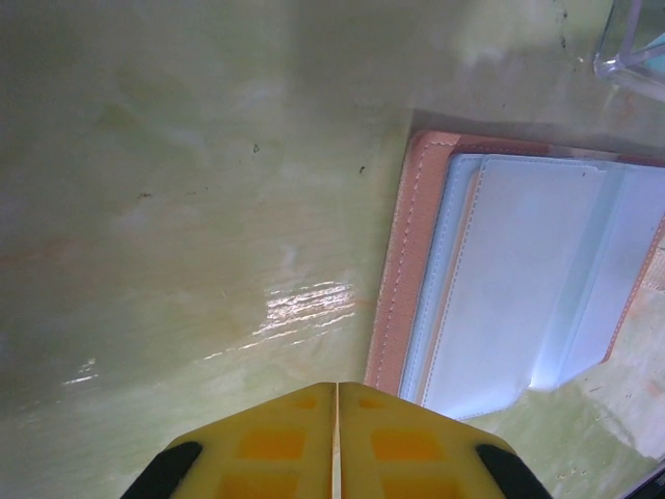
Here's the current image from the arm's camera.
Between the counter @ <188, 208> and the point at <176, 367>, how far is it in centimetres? 3.9 centimeters.
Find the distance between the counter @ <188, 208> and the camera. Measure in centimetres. 8.5 centimeters.
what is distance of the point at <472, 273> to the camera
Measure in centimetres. 12.1 centimeters.
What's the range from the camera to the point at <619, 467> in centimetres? 32.5 centimeters.
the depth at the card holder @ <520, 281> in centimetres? 13.4 centimeters.
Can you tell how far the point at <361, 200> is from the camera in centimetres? 10.6 centimeters.
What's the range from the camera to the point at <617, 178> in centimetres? 14.1 centimeters.
